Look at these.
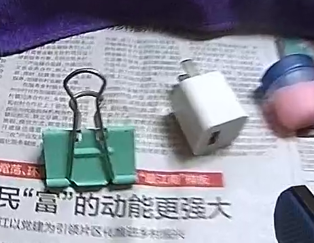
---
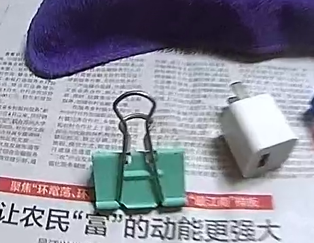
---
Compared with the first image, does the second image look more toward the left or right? Left
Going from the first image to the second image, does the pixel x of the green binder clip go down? No
